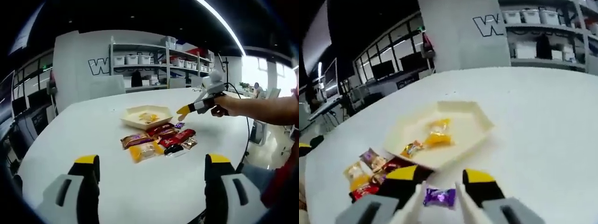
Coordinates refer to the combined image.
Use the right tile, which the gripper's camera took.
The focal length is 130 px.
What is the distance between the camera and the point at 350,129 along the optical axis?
1.295ft

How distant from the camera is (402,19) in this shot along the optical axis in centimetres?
264.6

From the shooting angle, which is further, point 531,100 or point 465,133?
point 531,100

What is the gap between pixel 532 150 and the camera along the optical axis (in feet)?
0.55

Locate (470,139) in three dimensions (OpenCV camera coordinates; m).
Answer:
(0.041, 0.050, 0.217)

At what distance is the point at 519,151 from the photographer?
174 millimetres

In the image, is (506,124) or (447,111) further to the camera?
(447,111)

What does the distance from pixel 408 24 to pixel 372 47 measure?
1.99 m

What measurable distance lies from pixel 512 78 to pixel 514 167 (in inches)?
20.08

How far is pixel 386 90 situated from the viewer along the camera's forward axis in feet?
7.22

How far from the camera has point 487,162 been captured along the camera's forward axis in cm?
17.3

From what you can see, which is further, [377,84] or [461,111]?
[377,84]

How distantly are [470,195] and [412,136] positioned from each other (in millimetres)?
220

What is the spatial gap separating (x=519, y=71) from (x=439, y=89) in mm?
506

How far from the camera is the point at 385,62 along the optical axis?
7.951ft

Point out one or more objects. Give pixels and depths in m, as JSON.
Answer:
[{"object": "purple wrapped candy", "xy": [439, 196], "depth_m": 0.128}, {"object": "tray", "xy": [475, 117], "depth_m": 0.271}]

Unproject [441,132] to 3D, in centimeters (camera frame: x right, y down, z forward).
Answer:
(-1.3, 4.0, 23.5)

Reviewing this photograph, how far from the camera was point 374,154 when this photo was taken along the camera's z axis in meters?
0.21
